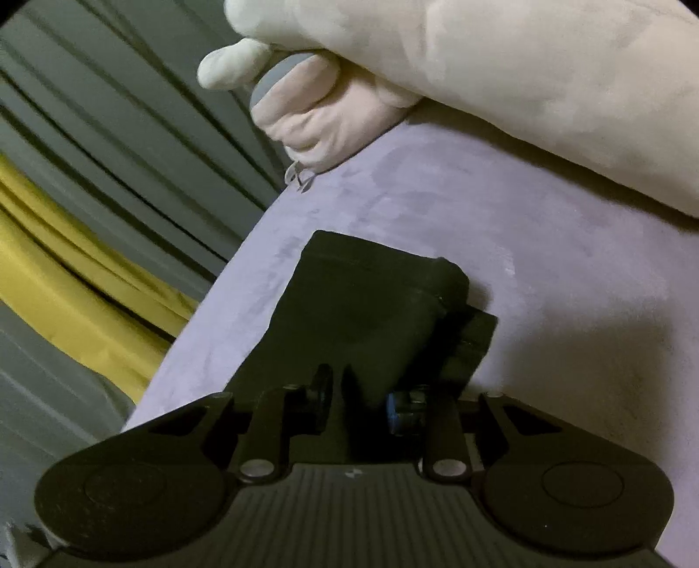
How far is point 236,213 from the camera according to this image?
1.05 metres

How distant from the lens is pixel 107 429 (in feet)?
2.76

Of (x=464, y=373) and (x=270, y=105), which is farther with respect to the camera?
(x=270, y=105)

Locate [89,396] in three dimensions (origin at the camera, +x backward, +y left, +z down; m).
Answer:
(-0.780, 0.876, 0.318)

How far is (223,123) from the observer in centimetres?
93.9

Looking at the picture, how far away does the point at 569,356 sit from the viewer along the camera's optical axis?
0.415ft

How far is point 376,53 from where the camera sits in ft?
0.68

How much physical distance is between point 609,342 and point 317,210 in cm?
29.8

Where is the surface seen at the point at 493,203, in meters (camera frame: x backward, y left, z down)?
(-0.203, -0.094, -0.066)

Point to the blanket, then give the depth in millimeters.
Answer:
(546, 262), 158 millimeters

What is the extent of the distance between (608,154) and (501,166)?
0.337 feet

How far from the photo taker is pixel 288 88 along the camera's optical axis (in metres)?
0.29

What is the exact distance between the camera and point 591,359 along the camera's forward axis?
0.390 ft

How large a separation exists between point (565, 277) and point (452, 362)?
0.08m

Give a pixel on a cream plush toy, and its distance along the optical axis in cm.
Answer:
(481, 66), 14.7 cm

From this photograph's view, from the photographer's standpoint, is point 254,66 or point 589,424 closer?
point 589,424

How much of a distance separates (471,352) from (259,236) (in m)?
0.33

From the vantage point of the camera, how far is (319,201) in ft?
1.16

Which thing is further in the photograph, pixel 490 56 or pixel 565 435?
pixel 490 56
